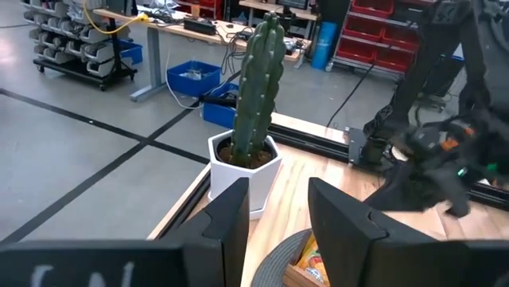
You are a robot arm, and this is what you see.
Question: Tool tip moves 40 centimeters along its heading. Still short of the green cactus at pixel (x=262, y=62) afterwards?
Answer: No

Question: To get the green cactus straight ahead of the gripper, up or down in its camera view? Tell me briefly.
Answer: Looks like up.

